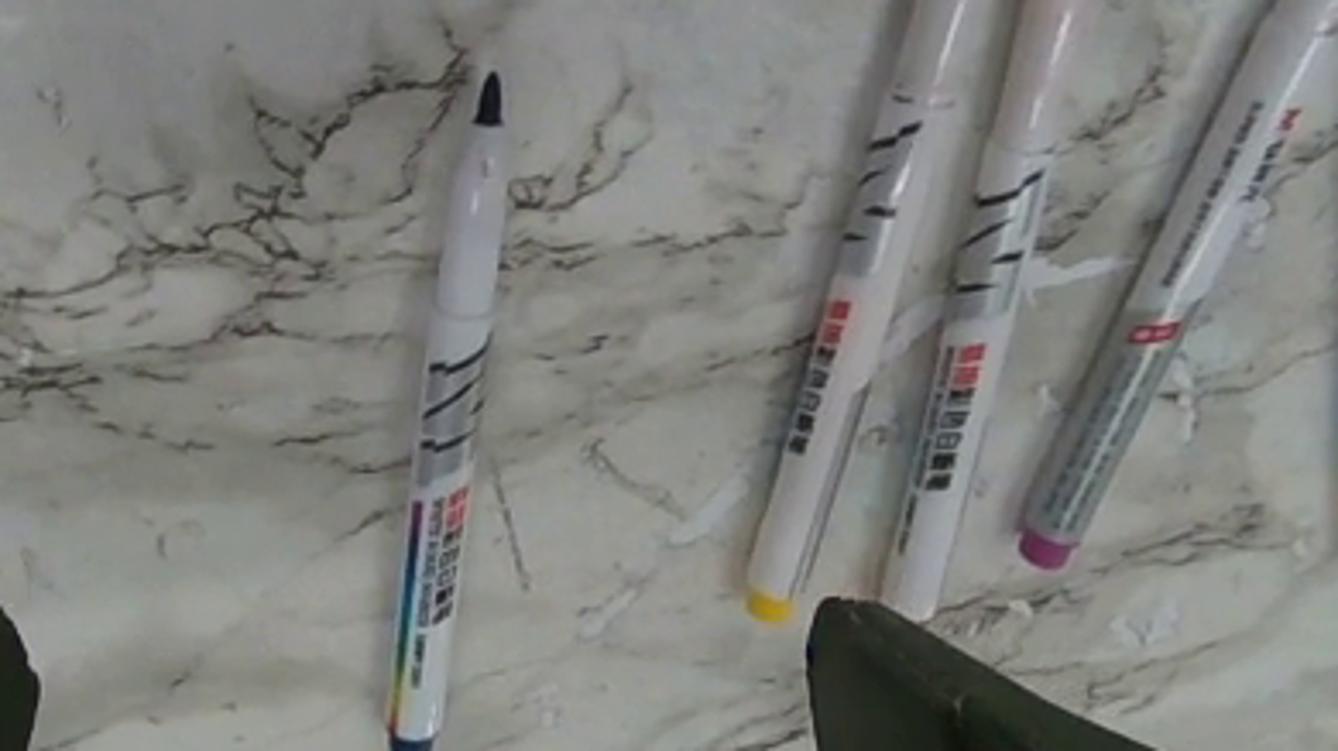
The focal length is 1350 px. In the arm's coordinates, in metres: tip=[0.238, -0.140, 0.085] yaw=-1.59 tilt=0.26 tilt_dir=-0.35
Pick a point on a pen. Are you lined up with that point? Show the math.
Pen: pixel (1250, 125)
Going straight down, the gripper lands at: (390, 305)
Error right in the picture ≈ 0.124 m
Error up in the picture ≈ 0.029 m
Picture right, in the arm's axes = (cos(yaw), sin(yaw)) = (cos(-1.59), sin(-1.59)) = (-0.019, -1.000)
Picture up, in the arm's axes = (-sin(yaw), cos(yaw)) = (1.000, -0.019)
Move = error right × picture right + error up × picture up = 0.124 × (-0.019, -1.000) + 0.029 × (1.000, -0.019) = (0.027, -0.125) m
Target = tip + move = (0.238, -0.140) + (0.027, -0.125) = (0.265, -0.265) m
Distance to move = √(0.027² + (-0.125)²) = 0.128 m
Lined up (within 0.02 m)? 0.128 ≥ 0.02, so no
